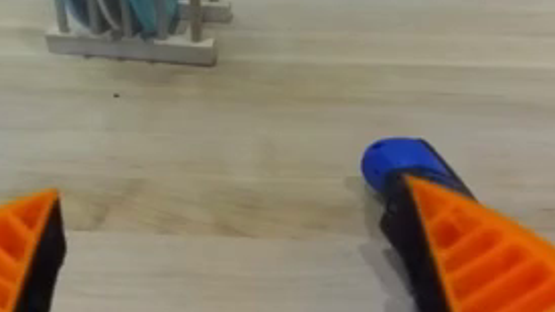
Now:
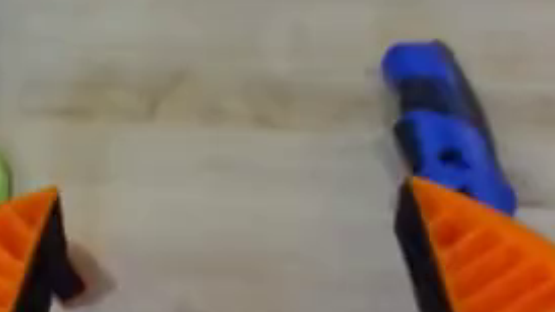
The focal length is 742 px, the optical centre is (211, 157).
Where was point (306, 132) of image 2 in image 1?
[280, 239]
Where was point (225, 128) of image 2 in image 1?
[185, 235]
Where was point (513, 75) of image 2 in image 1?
[507, 186]
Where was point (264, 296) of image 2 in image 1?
out of view
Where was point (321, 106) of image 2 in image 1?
[295, 214]
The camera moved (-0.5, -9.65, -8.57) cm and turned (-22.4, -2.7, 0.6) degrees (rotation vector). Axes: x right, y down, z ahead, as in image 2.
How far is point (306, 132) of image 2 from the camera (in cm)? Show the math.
In image 1: (280, 239)
Lens distortion: small
Without the rotation = (280, 239) rotated by (22.4, 2.7, -0.6) degrees = (318, -58)
Disparity in y = -58 - 132 = -190 px
Pixels from centre = -58 - 157 = -215 px
Depth = (focal length × move down - pixels from centre × move ahead) / disparity = (742 × (-9.65) - (-215) × (-8.57)) / (-190) = (-7160.3 - 1842.55) / (-190) = -9002.85 / (-190) = 47.4 cm
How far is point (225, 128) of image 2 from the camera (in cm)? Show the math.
In image 1: (185, 235)
Lens distortion: small
Without the rotation = (185, 235) rotated by (22.4, 2.7, -0.6) degrees = (219, -61)
Disparity in y = -61 - 128 = -189 px
Pixels from centre = -61 - 157 = -218 px
Depth = (focal length × move down - pixels from centre × move ahead) / disparity = (742 × (-9.65) - (-218) × (-8.57)) / (-189) = (-7160.3 - 1868.26) / (-189) = -9028.56 / (-189) = 47.8 cm
